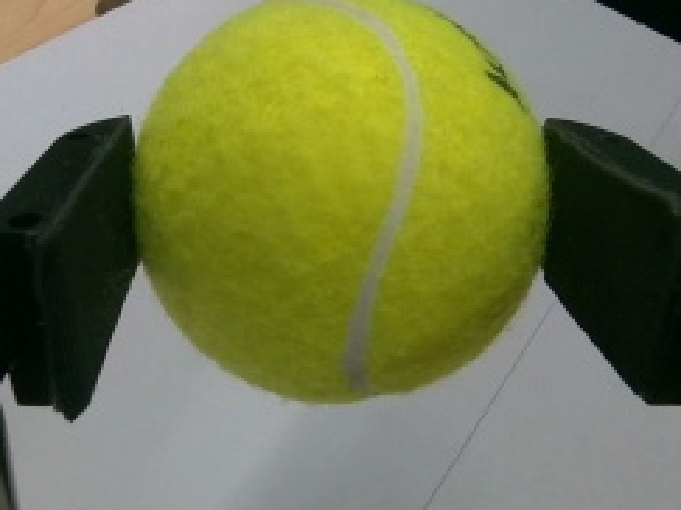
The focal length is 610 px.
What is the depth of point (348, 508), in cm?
21.8
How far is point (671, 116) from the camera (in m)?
0.385
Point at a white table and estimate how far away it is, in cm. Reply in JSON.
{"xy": [570, 466], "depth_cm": 23.8}
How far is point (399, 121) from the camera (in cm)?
6.7
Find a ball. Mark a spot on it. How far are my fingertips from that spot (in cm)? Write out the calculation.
Where the fingertips would meet: at (323, 186), depth ≈ 10.8 cm
Ball: at (340, 194), depth ≈ 6.6 cm
Forward = object depth - fingertip depth = 6.6 - 10.8 = -4.2 cm
Right of the fingertips ≈ 0.0 cm
Down from the fingertips ≈ 0.3 cm
Total distance = √(forward² + right² + down²) = √((-4.2)² + 0.0² + 0.3²) = 4.2 cm
